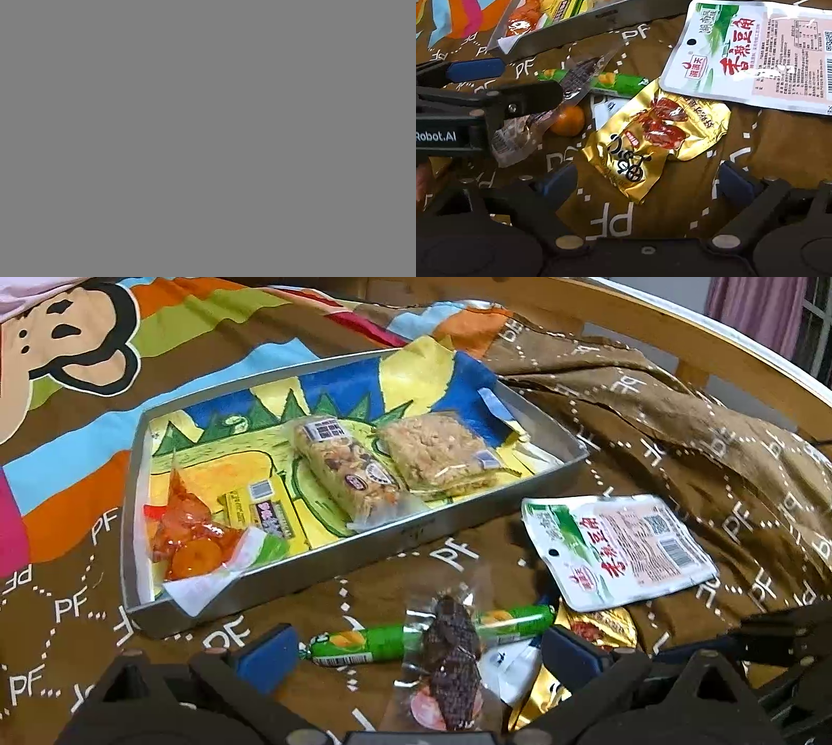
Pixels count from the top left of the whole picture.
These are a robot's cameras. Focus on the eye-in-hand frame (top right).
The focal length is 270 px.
Prompt: If I drew a straight line from the foil pack at x=655, y=136 to the tofu pouch at x=774, y=58, how long would it be? I need it in meters.
Response: 0.098 metres

Prompt: The small orange at x=568, y=121 width? I need it in meters.
Response: 0.024 metres

Prompt: How far off is the foil pack at x=655, y=136 from whoever took this picture? I need it in meters.
Response: 0.175 metres

